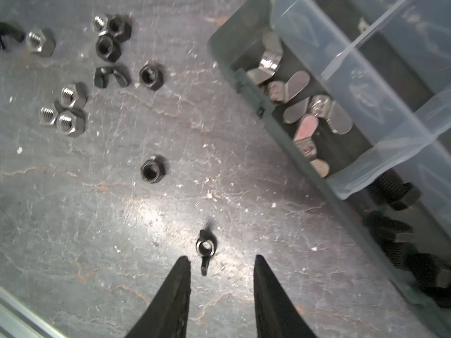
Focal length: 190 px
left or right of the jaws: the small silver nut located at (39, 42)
Left
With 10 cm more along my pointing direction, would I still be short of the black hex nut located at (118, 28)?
Yes
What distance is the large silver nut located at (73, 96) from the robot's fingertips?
23.7 cm
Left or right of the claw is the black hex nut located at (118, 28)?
Left
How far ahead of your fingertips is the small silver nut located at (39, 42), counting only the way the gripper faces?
19.0 cm
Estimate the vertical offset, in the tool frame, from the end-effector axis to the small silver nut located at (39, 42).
Up 10.7 cm
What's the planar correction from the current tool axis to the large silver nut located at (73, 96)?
Left 16.9 cm and up 5.6 cm
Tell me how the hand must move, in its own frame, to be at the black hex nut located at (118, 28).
Left 11.6 cm, up 11.9 cm and forward 18.3 cm
